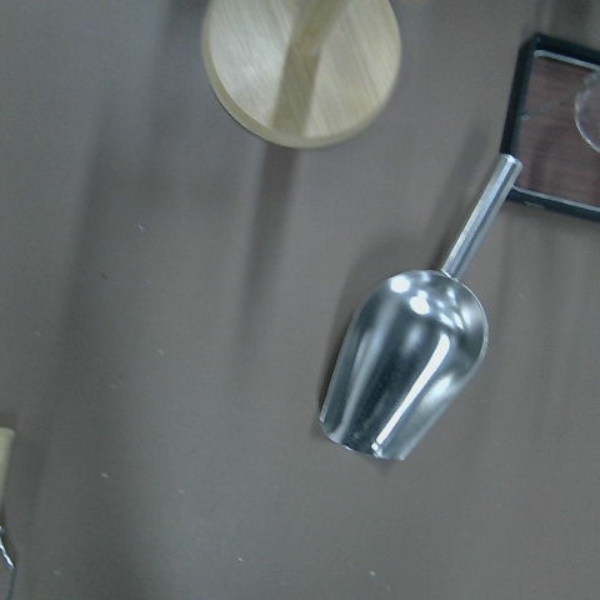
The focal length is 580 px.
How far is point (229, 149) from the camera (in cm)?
42.0
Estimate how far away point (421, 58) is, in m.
0.444
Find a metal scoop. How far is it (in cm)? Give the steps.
Pixel: (415, 338)
Endpoints: (394, 276), (485, 346)
Size in pixels = sqrt((485 - 394)^2 + (346 - 276)^2) = 115 px
Actual size ≈ 8.3 cm
Depth = focal length * actual size / size in pixels = 580 * 8.3 / 115 = 41.9 cm
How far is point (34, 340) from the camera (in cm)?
39.9
